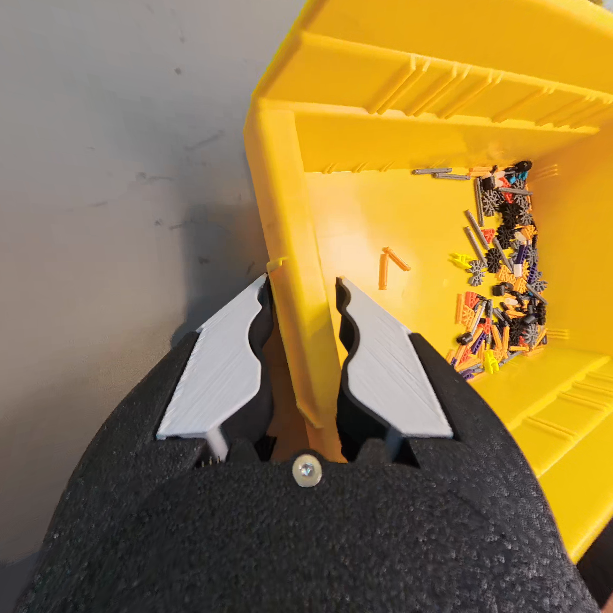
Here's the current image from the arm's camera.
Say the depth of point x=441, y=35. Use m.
Approx. 0.090m
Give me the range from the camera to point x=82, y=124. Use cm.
Approx. 11.7cm
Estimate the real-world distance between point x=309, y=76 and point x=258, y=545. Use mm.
Approx. 132mm
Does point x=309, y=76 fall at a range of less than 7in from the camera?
Yes
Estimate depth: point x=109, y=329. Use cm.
Approx. 12.4cm
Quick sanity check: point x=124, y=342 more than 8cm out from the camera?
Yes
